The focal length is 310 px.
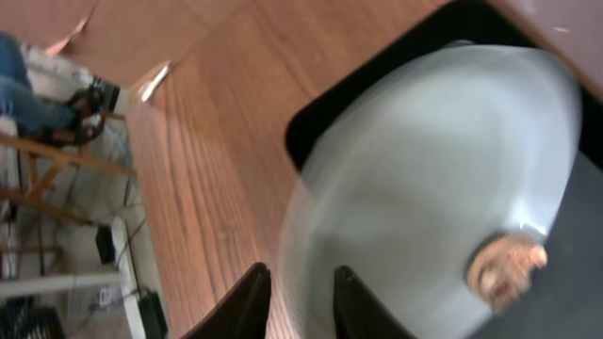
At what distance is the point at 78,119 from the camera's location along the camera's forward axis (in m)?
1.494

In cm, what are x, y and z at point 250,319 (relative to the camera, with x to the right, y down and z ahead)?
(-1.1, 3.1, 6.4)

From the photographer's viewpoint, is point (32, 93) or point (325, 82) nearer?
point (325, 82)

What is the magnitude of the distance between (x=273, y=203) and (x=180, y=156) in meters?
0.154

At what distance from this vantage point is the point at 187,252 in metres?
0.348

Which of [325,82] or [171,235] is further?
[171,235]

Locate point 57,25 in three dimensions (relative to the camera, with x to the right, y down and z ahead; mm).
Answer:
(-268, -158, 331)

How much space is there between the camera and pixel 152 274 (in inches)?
61.54

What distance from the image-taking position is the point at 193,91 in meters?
0.402

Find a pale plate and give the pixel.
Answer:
(425,179)

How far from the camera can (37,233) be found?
6.398 ft

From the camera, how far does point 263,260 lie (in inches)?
11.87

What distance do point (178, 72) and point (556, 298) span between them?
0.464 metres

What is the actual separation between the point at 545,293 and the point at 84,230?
2.175m

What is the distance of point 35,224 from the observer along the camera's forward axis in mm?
1951

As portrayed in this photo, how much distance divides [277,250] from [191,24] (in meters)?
0.305

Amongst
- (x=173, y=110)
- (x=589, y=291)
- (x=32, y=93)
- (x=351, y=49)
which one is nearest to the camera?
(x=589, y=291)

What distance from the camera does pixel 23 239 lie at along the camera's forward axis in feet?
6.185
